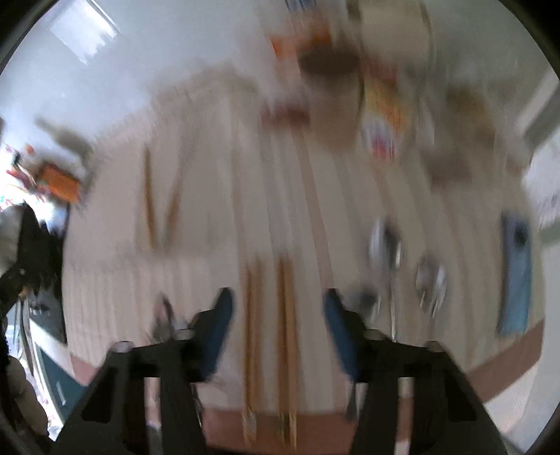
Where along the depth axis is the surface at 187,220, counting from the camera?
232 millimetres, roughly.
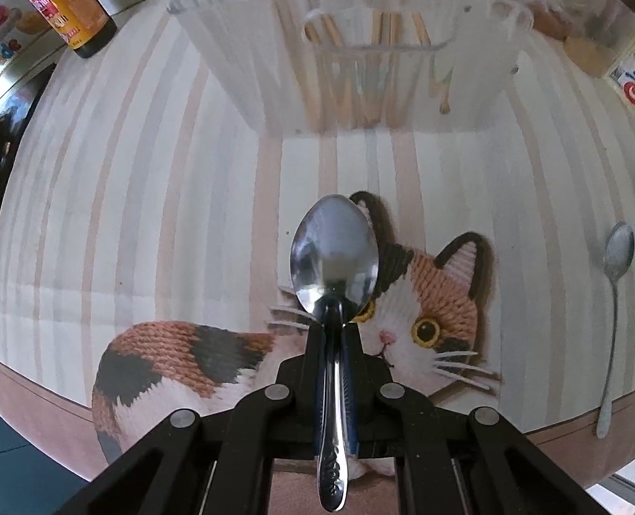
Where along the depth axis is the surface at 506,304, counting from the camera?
149 millimetres, roughly.
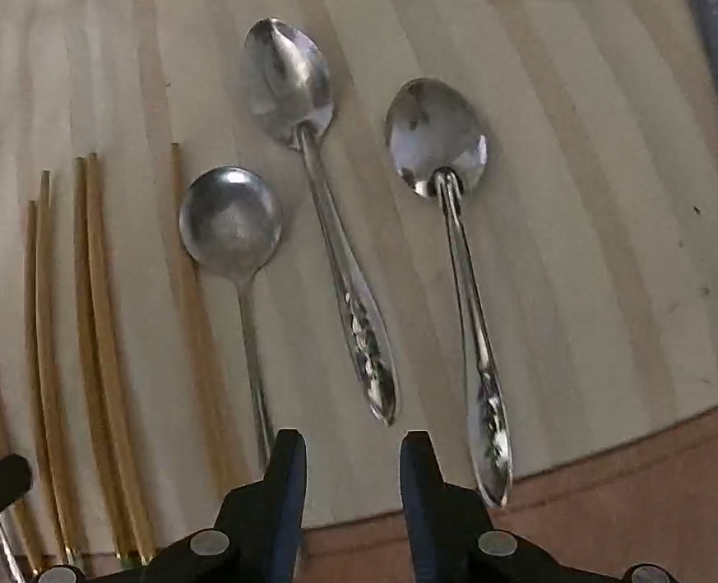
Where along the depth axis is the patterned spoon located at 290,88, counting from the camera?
184 millimetres, roughly.
